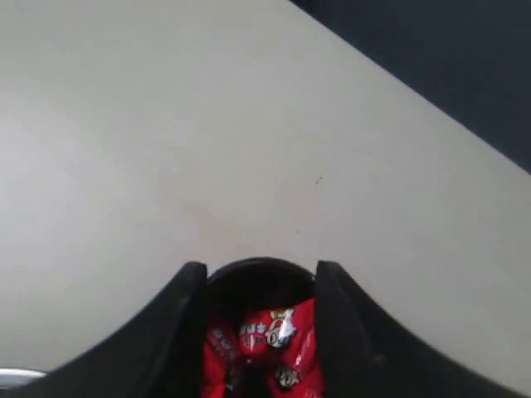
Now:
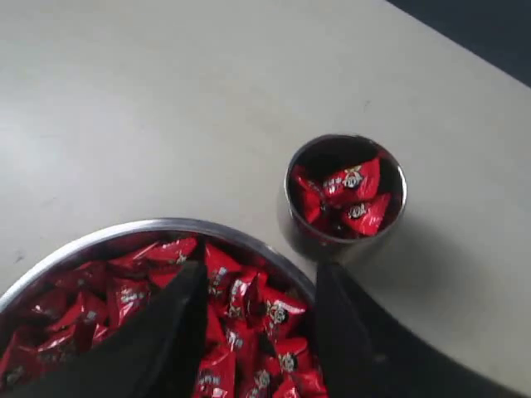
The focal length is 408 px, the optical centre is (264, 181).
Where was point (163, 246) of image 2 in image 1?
out of view
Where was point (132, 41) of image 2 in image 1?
[22, 82]
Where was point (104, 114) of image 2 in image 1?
out of view
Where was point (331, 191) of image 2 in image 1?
[249, 345]
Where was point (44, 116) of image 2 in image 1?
out of view
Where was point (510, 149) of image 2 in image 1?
[500, 253]
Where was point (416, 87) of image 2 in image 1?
[383, 163]
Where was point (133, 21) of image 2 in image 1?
[29, 56]
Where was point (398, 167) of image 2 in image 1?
hidden
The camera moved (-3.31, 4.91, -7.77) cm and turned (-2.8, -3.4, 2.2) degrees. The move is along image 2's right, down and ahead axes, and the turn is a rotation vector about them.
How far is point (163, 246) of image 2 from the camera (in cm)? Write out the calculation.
Match in image 1: out of view, so can't triangulate
Depth by eye ≈ 25.7 cm
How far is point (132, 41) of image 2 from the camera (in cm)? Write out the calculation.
Match in image 1: (22, 82)
Lens distortion: small
Without the rotation = (22, 82) rotated by (2.8, 3.4, -2.2) degrees = (47, 73)
Disparity in x = 47 − 132 = -85 px
Pixels from centre = 47 − 264 = -217 px
Depth = (focal length × move right − pixels from centre × move ahead) / disparity = (408 × (-3.31) − (-217) × (-7.77)) / (-85) = (-1350.48 − 1686.09) / (-85) = -3036.57 / (-85) = 35.7 cm
